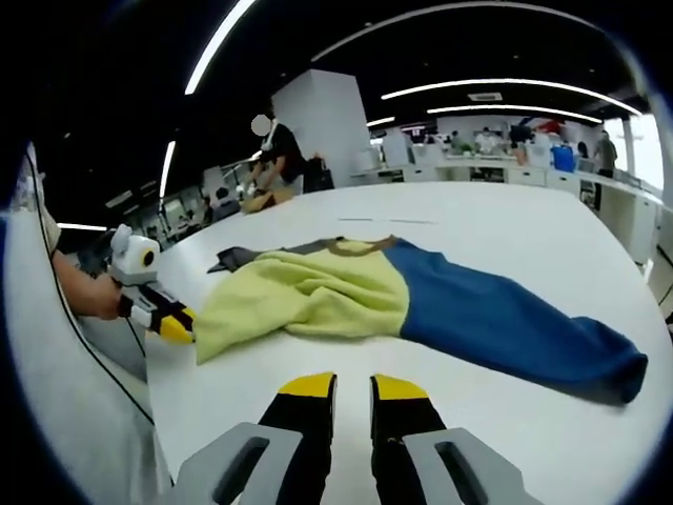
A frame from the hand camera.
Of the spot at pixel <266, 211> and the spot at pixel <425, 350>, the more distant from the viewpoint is the spot at pixel <266, 211>.
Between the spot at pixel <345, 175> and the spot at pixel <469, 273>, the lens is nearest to the spot at pixel <469, 273>.
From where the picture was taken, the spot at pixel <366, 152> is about 254 cm away.
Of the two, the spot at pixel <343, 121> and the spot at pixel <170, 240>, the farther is the spot at pixel <170, 240>.
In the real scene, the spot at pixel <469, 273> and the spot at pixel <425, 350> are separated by 14 cm, point to point.
